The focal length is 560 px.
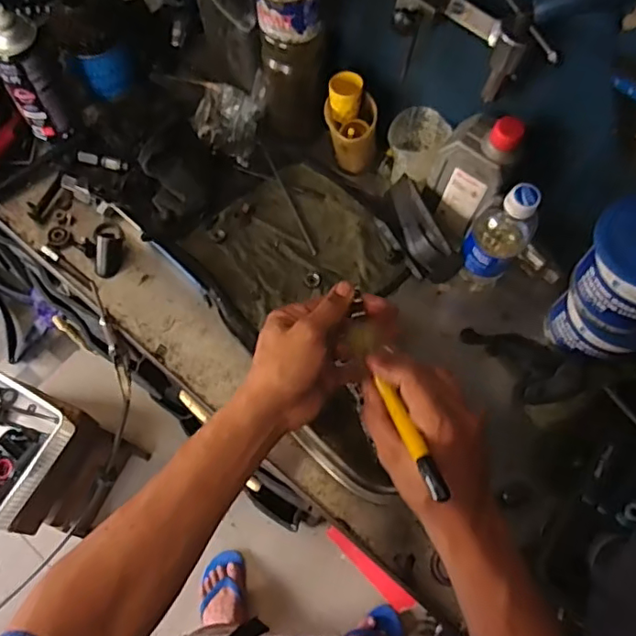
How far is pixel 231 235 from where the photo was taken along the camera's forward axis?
0.715m

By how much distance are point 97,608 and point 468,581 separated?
0.840 ft

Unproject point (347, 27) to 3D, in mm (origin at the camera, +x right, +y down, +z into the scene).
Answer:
(34, -345, 685)

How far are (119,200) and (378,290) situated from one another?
344mm

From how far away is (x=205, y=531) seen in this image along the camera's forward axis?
0.413m

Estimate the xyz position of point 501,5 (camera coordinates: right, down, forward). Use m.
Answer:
(0.163, -0.278, 0.520)

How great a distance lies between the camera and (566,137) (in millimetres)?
603

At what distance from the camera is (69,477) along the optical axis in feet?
3.690

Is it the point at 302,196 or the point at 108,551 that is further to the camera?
the point at 302,196

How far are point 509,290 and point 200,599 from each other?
104.8 centimetres

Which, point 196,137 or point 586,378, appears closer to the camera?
point 586,378

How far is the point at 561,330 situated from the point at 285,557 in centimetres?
98.1

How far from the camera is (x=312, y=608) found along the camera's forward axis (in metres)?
1.322

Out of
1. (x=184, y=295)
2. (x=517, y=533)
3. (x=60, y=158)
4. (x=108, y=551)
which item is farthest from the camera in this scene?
(x=60, y=158)

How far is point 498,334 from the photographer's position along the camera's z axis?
0.687 meters

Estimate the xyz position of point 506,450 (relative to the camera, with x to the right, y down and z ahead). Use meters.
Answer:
(0.216, 0.154, 0.652)

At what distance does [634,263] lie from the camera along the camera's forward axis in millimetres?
528

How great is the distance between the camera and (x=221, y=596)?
4.242ft

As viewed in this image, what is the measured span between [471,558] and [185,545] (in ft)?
0.673

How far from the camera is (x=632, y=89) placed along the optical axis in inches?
18.40

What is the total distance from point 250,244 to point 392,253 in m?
0.180

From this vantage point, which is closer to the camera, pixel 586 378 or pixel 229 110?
pixel 586 378

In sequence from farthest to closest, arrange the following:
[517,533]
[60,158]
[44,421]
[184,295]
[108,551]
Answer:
[44,421]
[60,158]
[184,295]
[517,533]
[108,551]
